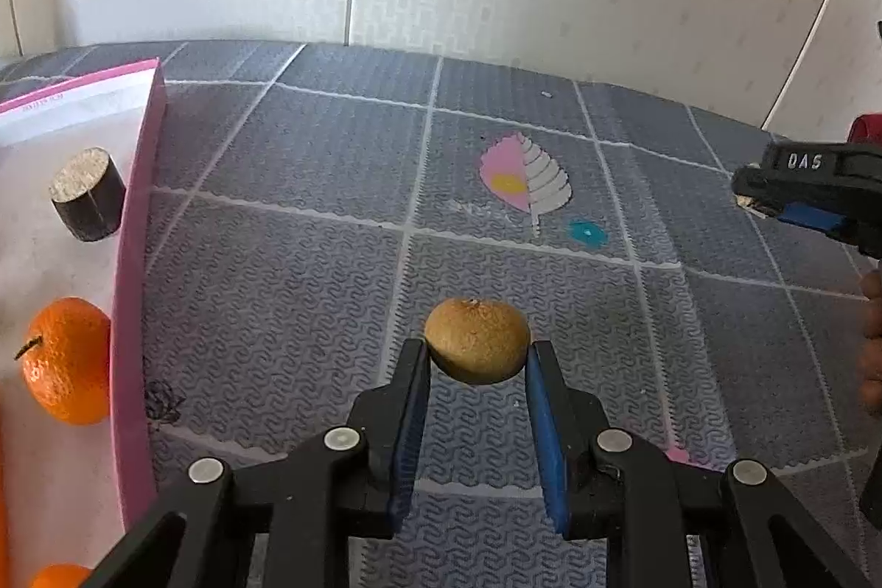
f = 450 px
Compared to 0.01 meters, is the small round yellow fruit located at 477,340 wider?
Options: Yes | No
Yes
